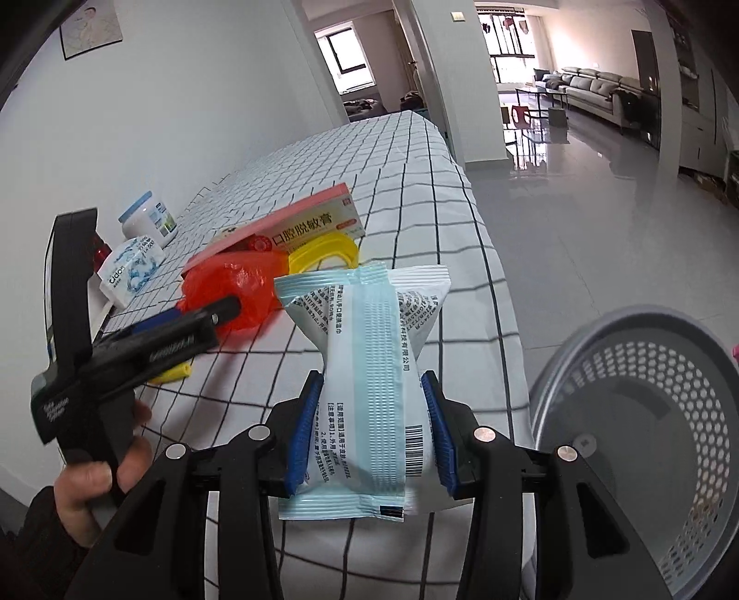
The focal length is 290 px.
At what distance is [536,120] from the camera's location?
2.79m

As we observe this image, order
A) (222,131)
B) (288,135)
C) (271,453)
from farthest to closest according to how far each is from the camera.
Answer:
1. (288,135)
2. (222,131)
3. (271,453)

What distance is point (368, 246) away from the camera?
275 mm

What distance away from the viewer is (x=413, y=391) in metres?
0.09

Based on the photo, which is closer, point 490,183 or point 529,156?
point 490,183

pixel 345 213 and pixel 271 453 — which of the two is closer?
pixel 271 453

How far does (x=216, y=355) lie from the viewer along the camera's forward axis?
238mm

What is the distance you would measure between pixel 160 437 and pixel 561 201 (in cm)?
208.4

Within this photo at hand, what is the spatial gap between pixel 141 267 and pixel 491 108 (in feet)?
7.58

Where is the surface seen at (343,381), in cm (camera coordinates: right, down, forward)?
(-0.9, 2.3, 9.6)

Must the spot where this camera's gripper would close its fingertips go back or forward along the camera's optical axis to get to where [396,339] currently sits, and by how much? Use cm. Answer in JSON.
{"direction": "back", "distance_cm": 2.9}

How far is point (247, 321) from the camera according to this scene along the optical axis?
22.1 centimetres

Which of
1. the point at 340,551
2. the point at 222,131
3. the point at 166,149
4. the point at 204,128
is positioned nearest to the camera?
the point at 340,551

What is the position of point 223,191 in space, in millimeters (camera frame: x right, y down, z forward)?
(-480, -405, 774)

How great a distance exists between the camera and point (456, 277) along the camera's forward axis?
213 millimetres

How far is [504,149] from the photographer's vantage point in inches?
72.52

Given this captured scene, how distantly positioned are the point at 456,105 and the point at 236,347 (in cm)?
223.2

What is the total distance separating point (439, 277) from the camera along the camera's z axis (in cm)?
13.1

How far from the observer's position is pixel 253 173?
2.588 ft

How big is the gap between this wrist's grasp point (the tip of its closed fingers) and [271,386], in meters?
0.10

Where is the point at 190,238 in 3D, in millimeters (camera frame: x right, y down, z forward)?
(-409, -174, 537)

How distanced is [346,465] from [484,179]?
7.318ft

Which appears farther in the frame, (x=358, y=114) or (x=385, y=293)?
(x=358, y=114)

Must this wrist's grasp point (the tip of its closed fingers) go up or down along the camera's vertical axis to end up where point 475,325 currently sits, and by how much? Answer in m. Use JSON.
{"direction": "up", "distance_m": 0.030}

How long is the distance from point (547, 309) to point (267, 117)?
1863mm

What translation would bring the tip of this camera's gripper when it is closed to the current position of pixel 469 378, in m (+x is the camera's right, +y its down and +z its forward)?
(0.056, 0.000, 0.026)

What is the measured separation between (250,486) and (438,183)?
36.7 centimetres
